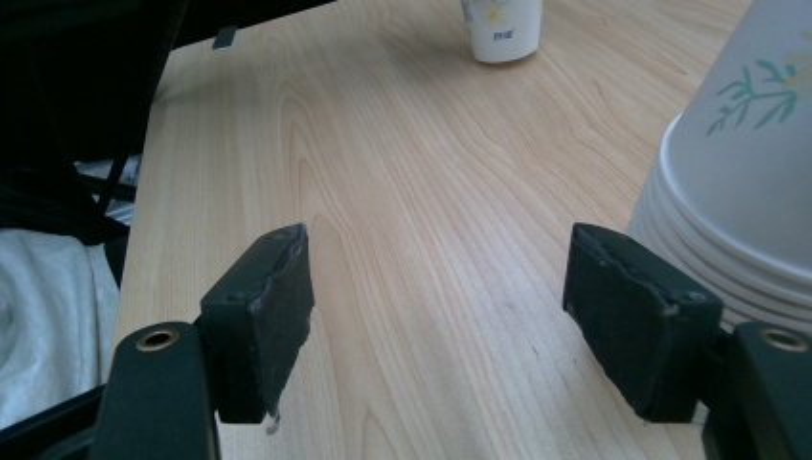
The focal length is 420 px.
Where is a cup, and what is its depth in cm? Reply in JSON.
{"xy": [502, 22], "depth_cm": 30.2}
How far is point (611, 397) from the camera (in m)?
0.172
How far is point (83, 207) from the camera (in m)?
0.370
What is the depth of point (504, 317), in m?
0.202
